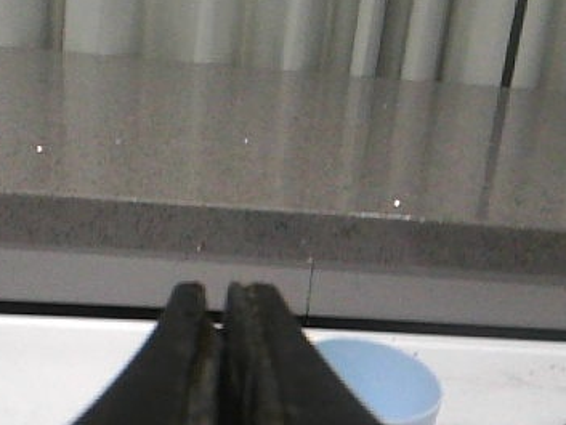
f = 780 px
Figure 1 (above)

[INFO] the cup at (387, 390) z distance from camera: 0.44 metres
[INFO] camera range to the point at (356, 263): 0.61 metres
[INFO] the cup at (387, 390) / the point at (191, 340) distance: 0.35 metres
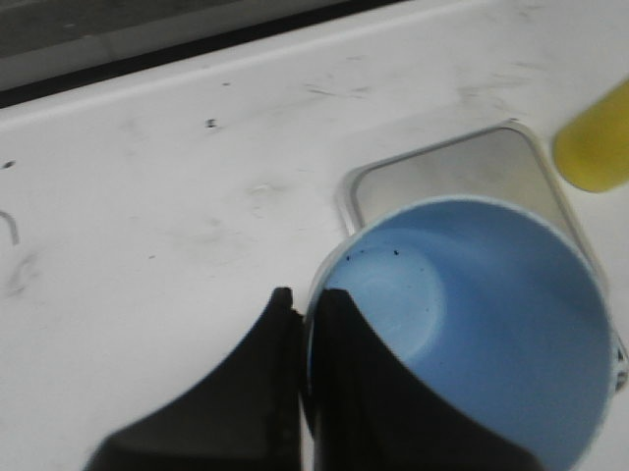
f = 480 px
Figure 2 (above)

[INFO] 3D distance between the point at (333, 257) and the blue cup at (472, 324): 0.05 metres
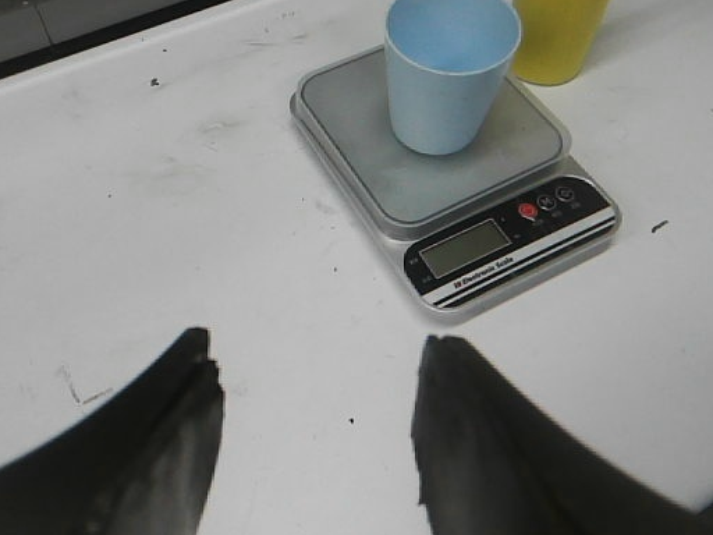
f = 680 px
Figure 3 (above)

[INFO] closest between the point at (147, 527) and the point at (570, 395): The point at (147, 527)
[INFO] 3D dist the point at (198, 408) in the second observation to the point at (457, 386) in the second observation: 0.12 metres
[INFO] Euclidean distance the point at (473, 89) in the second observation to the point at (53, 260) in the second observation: 0.34 metres
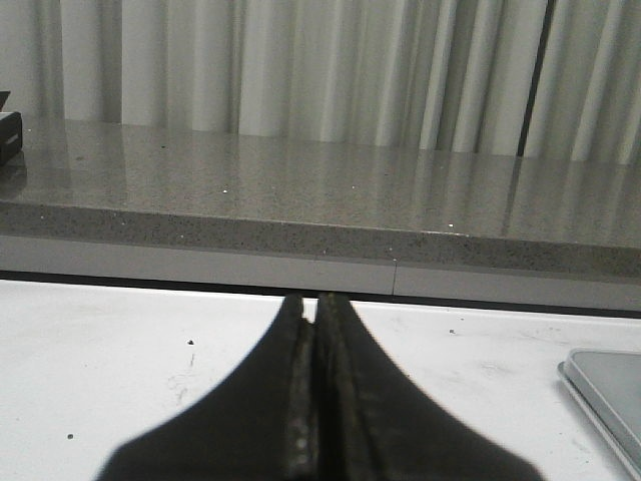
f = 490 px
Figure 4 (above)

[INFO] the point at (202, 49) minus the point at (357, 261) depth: 0.47 metres
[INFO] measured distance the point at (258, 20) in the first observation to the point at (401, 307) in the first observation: 0.67 metres
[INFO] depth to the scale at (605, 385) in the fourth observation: 0.41 metres
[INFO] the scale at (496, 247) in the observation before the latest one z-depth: 0.42 metres
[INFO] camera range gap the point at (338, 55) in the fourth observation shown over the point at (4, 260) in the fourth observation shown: 0.45 metres
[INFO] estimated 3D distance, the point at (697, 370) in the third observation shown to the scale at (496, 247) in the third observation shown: 0.13 metres
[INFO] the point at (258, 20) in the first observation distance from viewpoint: 1.18 metres
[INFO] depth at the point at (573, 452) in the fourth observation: 0.39 metres
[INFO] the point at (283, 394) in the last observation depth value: 0.07 metres
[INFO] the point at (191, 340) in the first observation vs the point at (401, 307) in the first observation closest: The point at (191, 340) in the first observation
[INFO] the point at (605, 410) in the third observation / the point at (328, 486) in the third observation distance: 0.16 metres
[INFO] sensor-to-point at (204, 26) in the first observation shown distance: 1.13 metres
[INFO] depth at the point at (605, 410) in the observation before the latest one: 0.39 metres
